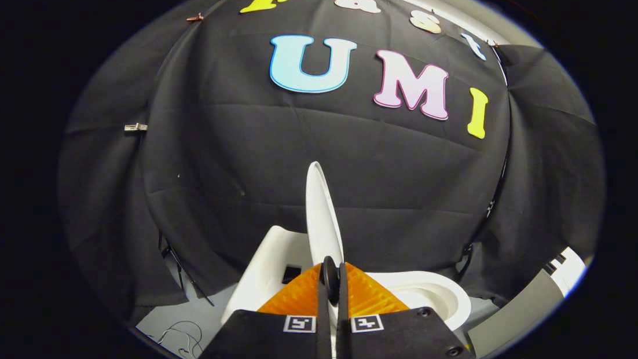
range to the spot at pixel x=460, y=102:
64.1 cm
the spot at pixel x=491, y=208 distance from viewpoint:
83.2 cm
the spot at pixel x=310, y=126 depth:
66.3 cm
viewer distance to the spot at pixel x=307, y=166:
71.4 cm
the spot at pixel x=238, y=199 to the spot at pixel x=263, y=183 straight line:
14.7 cm
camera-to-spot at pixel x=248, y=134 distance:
65.0 cm
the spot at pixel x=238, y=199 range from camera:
74.3 cm
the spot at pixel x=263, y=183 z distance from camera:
72.5 cm
